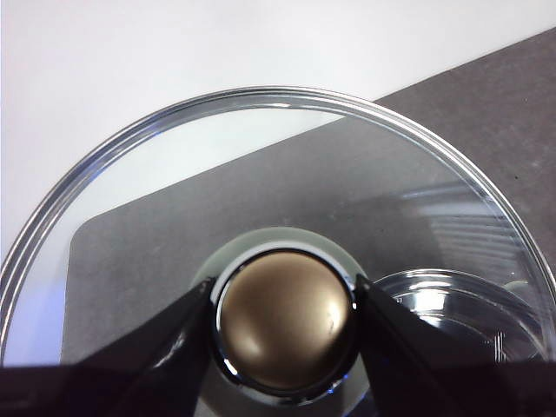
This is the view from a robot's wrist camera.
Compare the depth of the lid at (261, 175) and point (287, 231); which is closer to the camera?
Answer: Point (287, 231).
